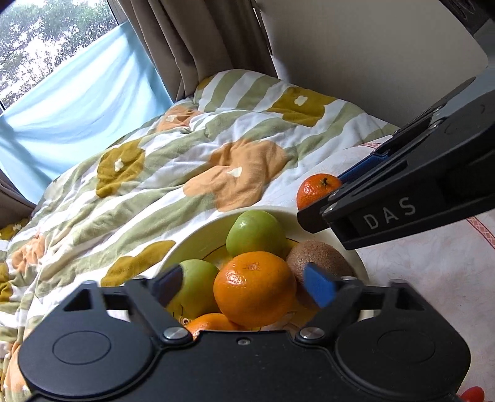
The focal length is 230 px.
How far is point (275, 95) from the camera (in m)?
0.795
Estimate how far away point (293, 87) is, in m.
0.779
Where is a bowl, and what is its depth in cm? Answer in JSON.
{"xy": [205, 243], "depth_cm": 23.9}
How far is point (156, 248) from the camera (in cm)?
51.7
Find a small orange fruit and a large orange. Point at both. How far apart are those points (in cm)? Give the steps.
Small orange fruit: pixel (320, 185), depth ≈ 14.8 cm
Large orange: pixel (255, 286), depth ≈ 15.4 cm
Difference in the image plane ≈ 8.2 cm
Depth difference = 15.4 - 14.8 = 0.6 cm
Straight-line distance = √(difference in the image plane² + depth difference²) = √(8.2² + 0.6²) = 8.2 cm
